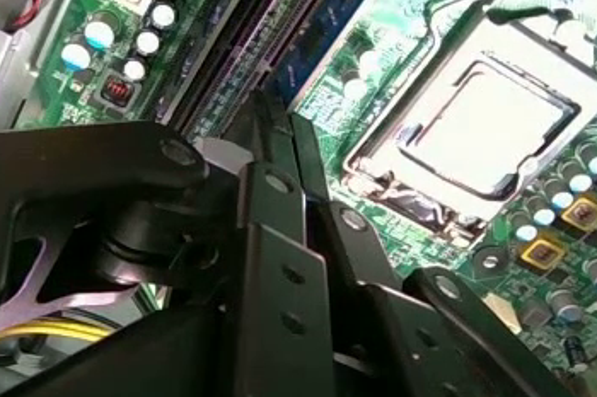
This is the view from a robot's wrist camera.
**What is the length of the processor socket seen at (502, 97) at its widest or tallest, whichever is longer? I need it in metres. No need to be exact.**
0.07 meters

**Can you tell how far the processor socket seen at (502, 97) is from the camera? I need it in metres. No need to be exact.**
0.19 meters

